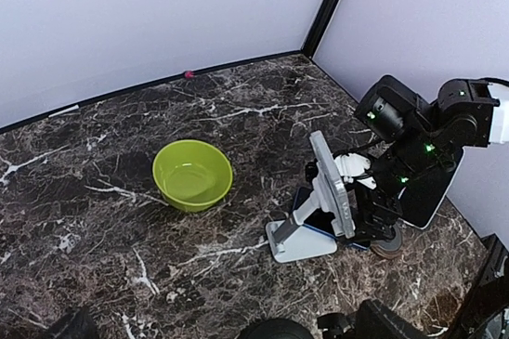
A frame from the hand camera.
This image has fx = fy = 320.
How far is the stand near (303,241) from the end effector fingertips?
The fingertips are 394 millimeters from the stand near (303,241).
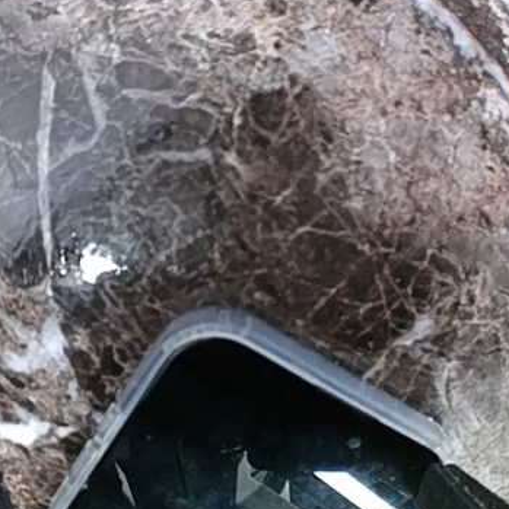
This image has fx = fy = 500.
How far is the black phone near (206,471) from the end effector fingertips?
The fingertips are 9 millimeters from the black phone near (206,471).
